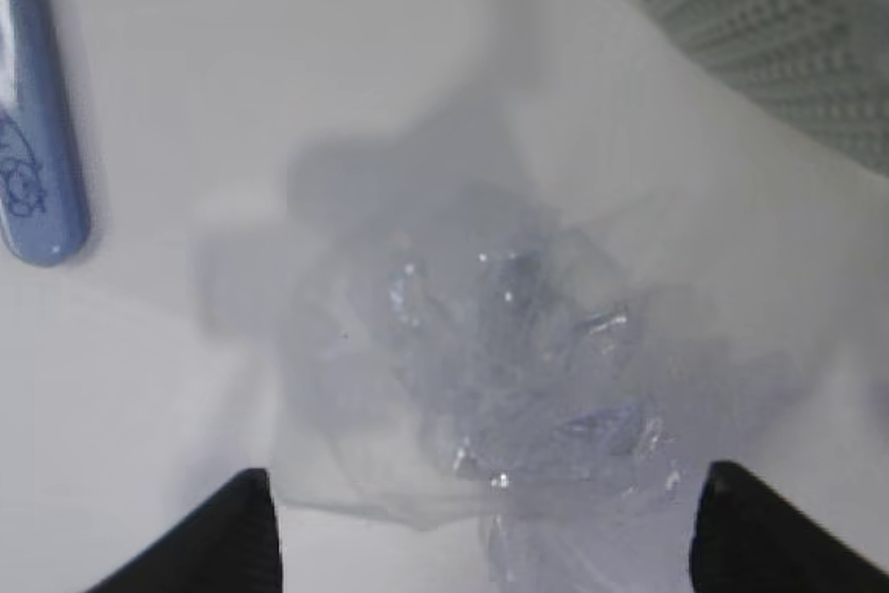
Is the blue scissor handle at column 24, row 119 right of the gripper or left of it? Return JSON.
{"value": "left"}
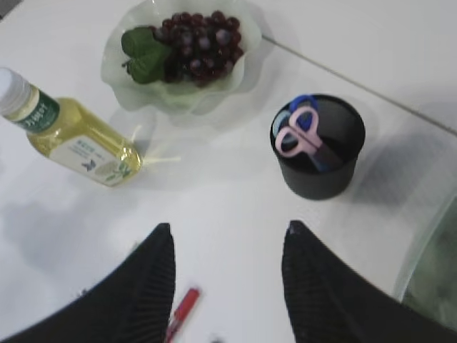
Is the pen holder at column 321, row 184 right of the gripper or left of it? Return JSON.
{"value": "right"}
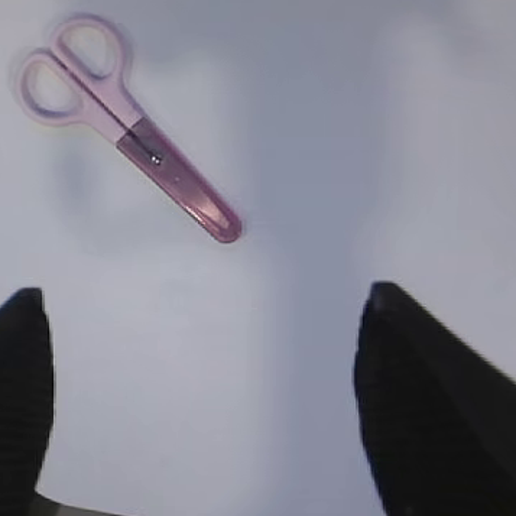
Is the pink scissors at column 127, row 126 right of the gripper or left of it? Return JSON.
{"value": "left"}
